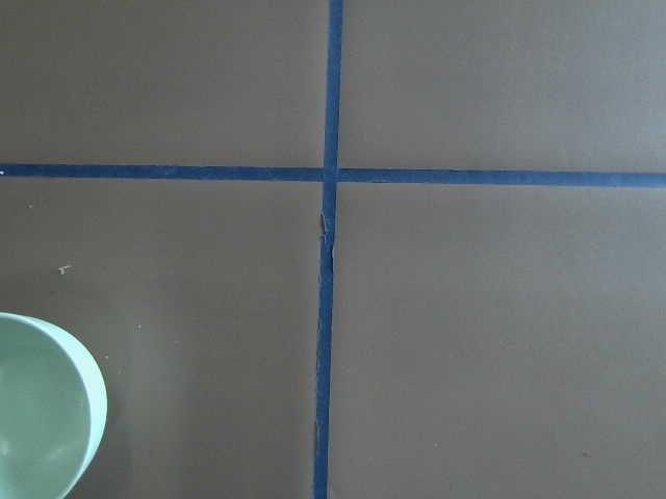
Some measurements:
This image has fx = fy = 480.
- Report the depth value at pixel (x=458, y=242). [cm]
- 34.7 centimetres, roughly.
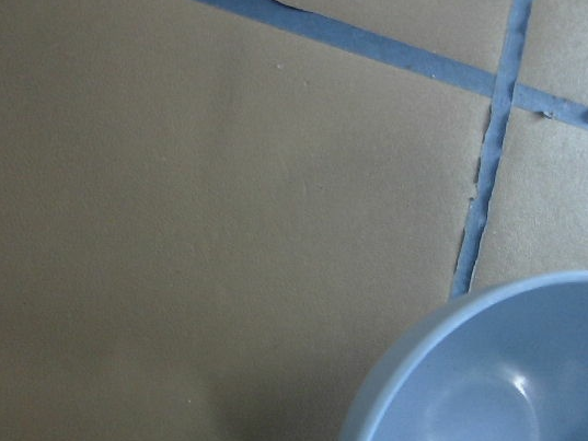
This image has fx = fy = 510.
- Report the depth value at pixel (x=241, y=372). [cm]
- 18.6 centimetres, roughly.
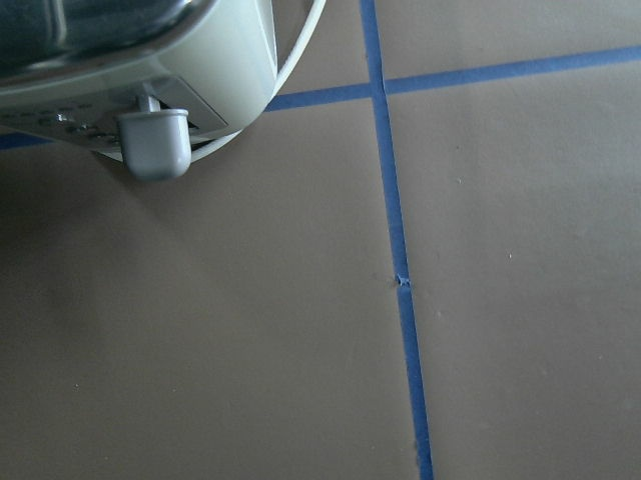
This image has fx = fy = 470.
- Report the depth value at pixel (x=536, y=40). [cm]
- 31.7 centimetres, roughly.
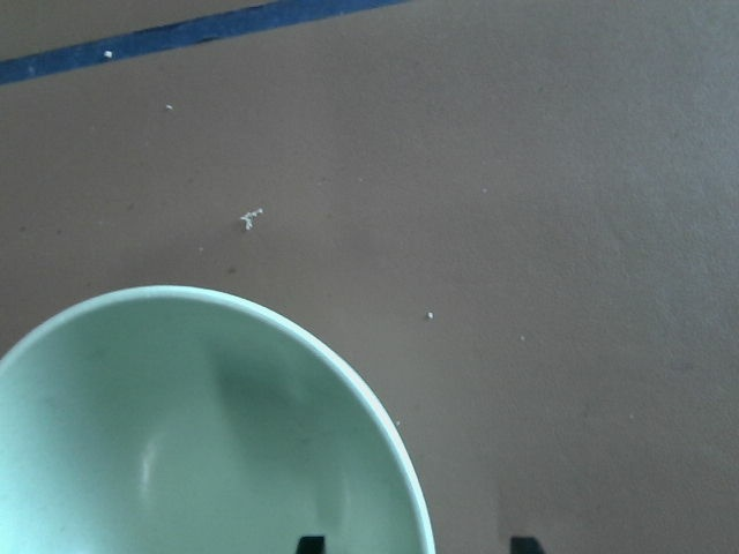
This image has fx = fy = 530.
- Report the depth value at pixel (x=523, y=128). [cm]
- 17.9 centimetres, roughly.
